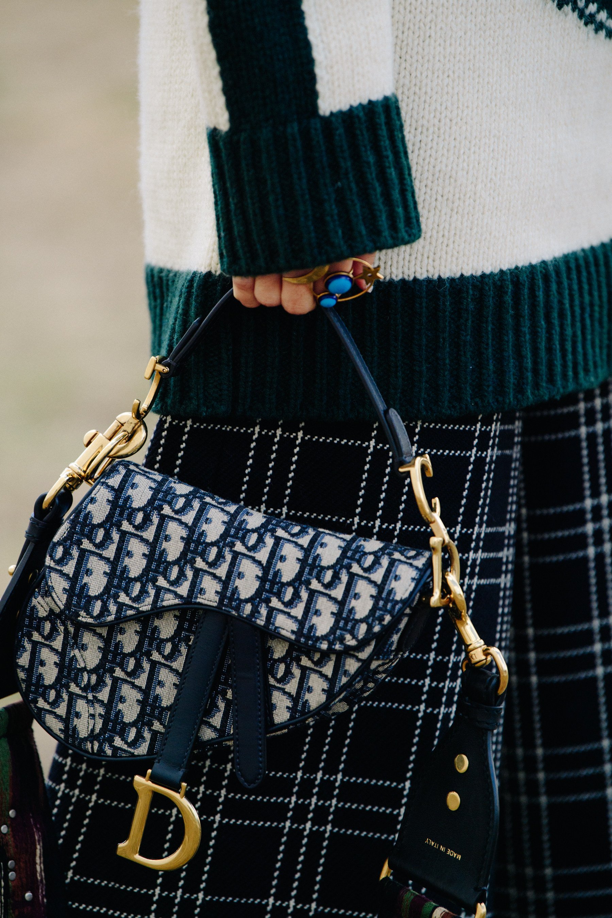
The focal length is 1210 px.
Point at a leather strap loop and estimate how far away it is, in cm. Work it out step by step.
Location: (354, 354)
Opposite edges: (191, 325), (402, 420)
Apparent span = sqrt((402 - 191)**2 + (420 - 325)**2) = 231 px
Physical span ~ 13.8 cm
Depth = focal length * physical span / apparent span = 1210 * 13.8 / 231 = 72.3 cm
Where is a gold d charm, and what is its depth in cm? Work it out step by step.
Location: (141, 819)
Opposite edges: (150, 768), (168, 869)
Apparent span = sqrt((168 - 150)**2 + (869 - 768)**2) = 103 px
Physical span ~ 6.2 cm
Depth = focal length * physical span / apparent span = 1210 * 6.2 / 103 = 72.8 cm
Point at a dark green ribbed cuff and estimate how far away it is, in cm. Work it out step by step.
Location: (313, 189)
Opposite edges: (217, 215), (408, 163)
Apparent span = sqrt((408 - 217)**2 + (215 - 163)**2) = 198 px
Physical span ~ 11.3 cm
Depth = focal length * physical span / apparent span = 1210 * 11.3 / 198 = 69.1 cm
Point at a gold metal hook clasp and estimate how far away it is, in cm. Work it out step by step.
Location: (110, 440)
Opposite edges: (46, 508), (167, 368)
Apparent span = sqrt((167 - 46)**2 + (508 - 368)**2) = 185 px
Physical span ~ 12.0 cm
Depth = focal length * physical span / apparent span = 1210 * 12.0 / 185 = 78.5 cm
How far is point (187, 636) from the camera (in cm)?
74.2
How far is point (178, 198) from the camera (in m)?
0.809
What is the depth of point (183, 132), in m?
0.790
